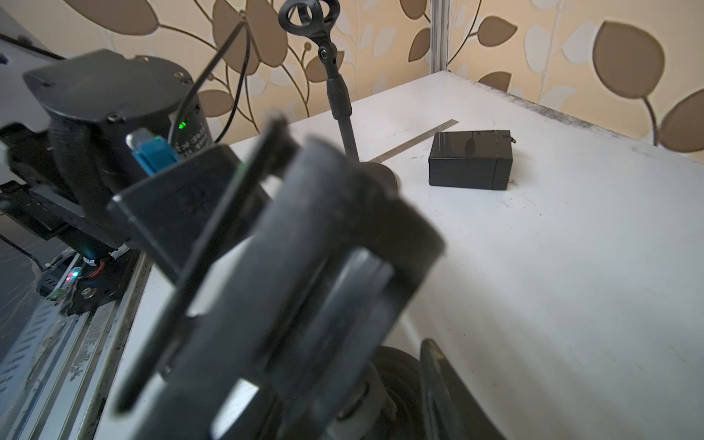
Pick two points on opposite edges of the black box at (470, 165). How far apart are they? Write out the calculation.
Real span ≈ 7.6 cm
Opposite edges: (469, 187), (472, 131)
Span in pixels = √((472 − 469)² + (187 − 131)²) = 56 px
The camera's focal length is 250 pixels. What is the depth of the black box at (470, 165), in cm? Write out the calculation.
Depth = focal length × real span / span in pixels = 250 × 7.6 / 56 = 33.9 cm
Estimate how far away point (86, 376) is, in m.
0.26
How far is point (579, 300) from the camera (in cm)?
21.6
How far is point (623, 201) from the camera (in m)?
0.28
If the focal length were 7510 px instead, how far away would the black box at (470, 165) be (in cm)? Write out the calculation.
Depth = focal length × real span / span in pixels = 7510 × 7.6 / 56 = 1019.2 cm
